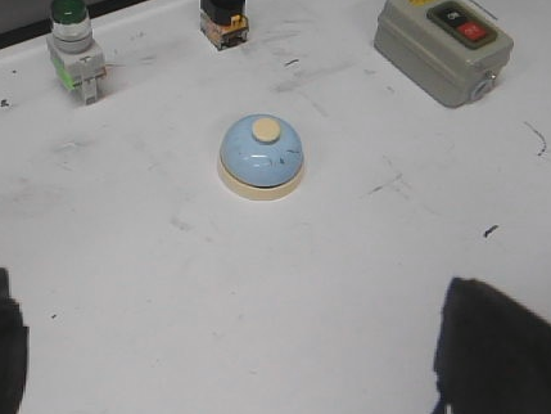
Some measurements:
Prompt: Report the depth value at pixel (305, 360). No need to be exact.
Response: About 38 cm

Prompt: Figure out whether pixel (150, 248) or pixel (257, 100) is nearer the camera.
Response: Pixel (150, 248)

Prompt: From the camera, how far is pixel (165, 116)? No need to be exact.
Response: About 48 cm

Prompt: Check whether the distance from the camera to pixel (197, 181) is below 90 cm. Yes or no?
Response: Yes

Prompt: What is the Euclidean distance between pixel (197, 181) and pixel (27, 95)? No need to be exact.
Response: About 15 cm

